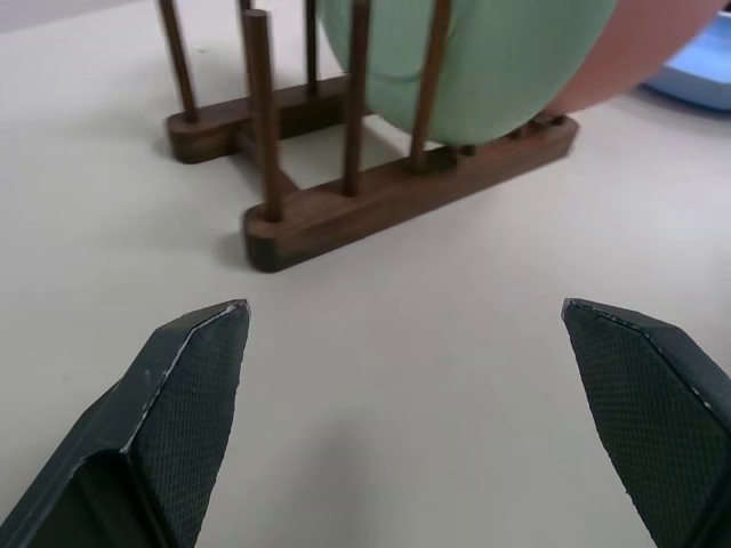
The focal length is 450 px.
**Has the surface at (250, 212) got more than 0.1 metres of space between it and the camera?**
Yes.

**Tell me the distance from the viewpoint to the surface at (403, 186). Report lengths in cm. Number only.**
21.8

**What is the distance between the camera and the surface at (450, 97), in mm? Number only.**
193

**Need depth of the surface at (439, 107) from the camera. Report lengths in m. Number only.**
0.199

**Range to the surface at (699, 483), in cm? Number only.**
6.1

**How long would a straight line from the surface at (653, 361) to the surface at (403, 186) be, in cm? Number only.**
16.0

